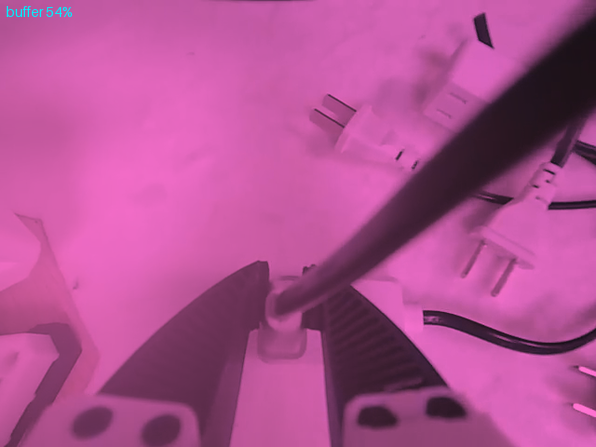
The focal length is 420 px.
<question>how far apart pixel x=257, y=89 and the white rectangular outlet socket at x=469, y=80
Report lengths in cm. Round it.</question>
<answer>around 9 cm</answer>
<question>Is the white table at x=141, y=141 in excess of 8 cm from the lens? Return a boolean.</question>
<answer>true</answer>
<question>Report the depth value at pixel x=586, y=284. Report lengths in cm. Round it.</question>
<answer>around 16 cm</answer>
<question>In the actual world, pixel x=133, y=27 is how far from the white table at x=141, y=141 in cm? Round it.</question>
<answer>around 6 cm</answer>
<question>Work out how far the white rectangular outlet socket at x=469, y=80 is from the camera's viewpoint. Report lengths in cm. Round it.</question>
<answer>around 15 cm</answer>
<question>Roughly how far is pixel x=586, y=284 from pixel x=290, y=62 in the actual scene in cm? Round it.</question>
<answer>around 15 cm</answer>
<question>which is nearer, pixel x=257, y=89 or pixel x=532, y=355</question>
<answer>pixel x=532, y=355</answer>
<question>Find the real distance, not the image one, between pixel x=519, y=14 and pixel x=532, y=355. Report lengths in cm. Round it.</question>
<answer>around 15 cm</answer>
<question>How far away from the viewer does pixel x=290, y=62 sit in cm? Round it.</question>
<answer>around 19 cm</answer>
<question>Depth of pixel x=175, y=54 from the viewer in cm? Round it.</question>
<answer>around 20 cm</answer>
